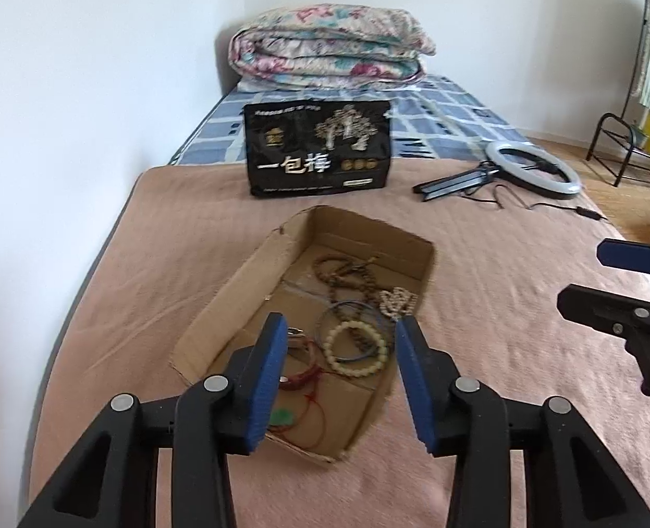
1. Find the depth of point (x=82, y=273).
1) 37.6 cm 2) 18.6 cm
1
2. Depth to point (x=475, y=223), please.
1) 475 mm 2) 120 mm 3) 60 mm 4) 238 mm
1
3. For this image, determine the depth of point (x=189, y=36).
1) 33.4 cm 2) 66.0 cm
2
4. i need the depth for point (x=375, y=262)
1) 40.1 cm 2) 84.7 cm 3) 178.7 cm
1
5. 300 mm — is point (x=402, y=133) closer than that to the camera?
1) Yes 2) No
2
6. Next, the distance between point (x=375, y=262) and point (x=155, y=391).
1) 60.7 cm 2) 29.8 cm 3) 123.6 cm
2
